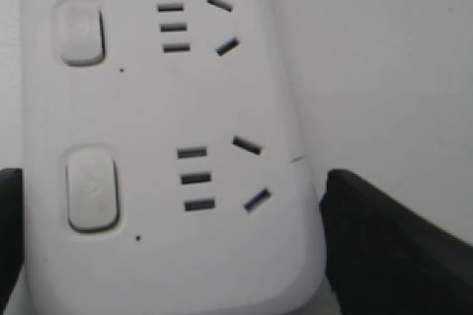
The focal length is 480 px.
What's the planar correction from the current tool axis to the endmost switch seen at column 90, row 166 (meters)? 0.021 m left; 0.016 m up
